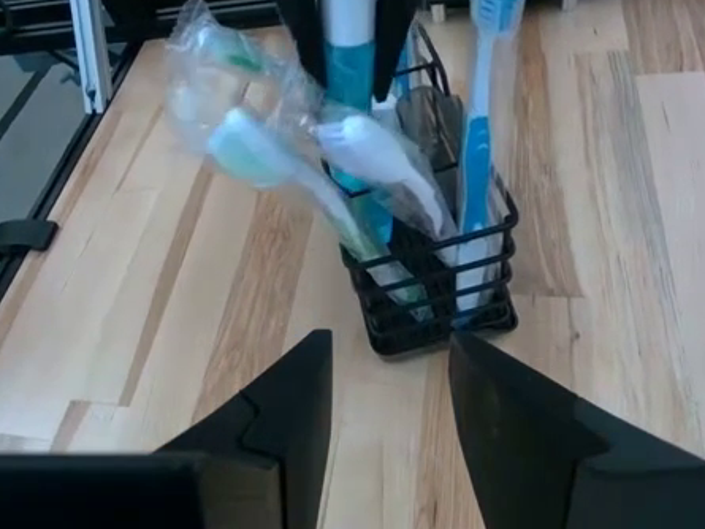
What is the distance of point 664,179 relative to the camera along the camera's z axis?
32.0cm

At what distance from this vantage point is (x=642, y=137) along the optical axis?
0.342 metres

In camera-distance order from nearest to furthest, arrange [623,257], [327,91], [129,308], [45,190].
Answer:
[327,91]
[623,257]
[129,308]
[45,190]

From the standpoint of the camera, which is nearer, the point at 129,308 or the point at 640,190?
the point at 640,190

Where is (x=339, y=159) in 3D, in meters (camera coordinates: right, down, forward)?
(-0.004, -0.031, 0.152)

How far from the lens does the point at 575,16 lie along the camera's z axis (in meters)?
0.418

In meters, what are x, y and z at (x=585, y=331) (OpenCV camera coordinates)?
(0.126, 0.037, 0.281)

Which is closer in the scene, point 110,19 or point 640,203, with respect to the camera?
point 640,203

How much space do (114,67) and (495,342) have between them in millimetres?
463

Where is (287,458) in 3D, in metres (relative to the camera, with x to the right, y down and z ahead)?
(-0.008, 0.023, 0.061)

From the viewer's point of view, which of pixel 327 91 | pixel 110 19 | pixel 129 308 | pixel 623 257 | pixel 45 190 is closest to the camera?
pixel 327 91

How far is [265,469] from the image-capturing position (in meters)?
0.052

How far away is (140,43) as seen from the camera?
20.97 inches

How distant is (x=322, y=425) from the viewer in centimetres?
8.6

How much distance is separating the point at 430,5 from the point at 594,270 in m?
0.285

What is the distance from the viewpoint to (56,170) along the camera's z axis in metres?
0.448

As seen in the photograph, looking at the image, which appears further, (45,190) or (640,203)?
(45,190)

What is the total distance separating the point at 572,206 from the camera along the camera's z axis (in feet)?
1.061

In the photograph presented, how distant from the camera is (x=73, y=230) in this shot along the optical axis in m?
0.402

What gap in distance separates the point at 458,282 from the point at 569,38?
0.920 ft

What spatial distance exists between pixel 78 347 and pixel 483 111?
298 millimetres

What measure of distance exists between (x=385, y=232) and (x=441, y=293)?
0.150 feet

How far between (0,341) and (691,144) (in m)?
0.485
